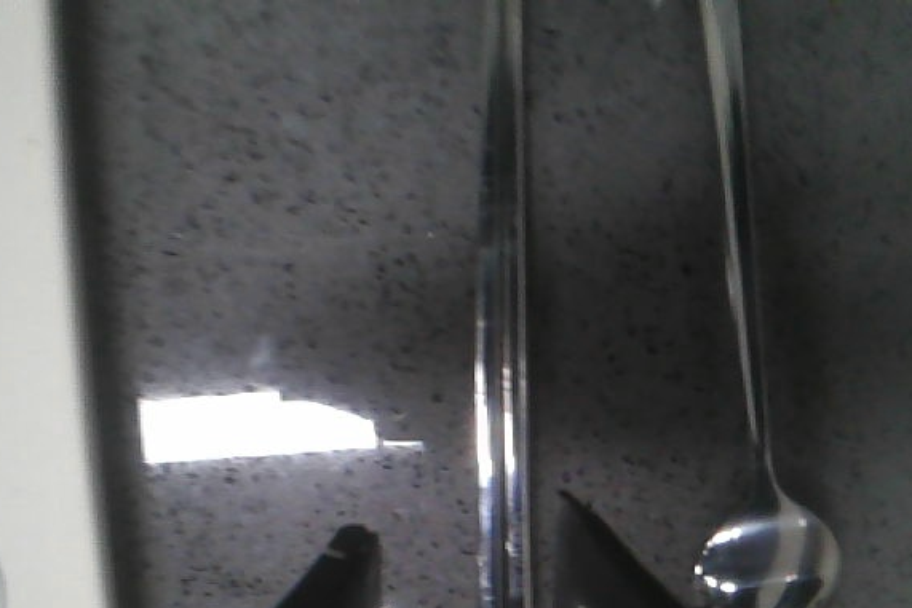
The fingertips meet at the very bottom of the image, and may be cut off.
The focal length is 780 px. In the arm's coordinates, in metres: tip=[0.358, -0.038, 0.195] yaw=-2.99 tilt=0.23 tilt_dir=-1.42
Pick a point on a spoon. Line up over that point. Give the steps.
Spoon: pixel (769, 565)
Where the gripper would land: (472, 454)
Error right in the image ≈ 0.073 m
Error up in the image ≈ -0.030 m
Image right, in the arm's axes = (cos(yaw), sin(yaw)) = (cos(-2.99), sin(-2.99)) = (-0.989, -0.151)
Image up, in the arm's axes = (-sin(yaw), cos(yaw)) = (0.151, -0.989)
Move = error right × image right + error up × image up = 0.073 × (-0.989, -0.151) + (-0.030) × (0.151, -0.989) = (-0.077, 0.019) m
Target = tip + move = (0.358, -0.038) + (-0.077, 0.019) = (0.281, -0.019) m
Distance to move = √((-0.077)² + 0.019²) = 0.079 m
Already lined up (within 0.02 m)? 0.079 ≥ 0.02, so no
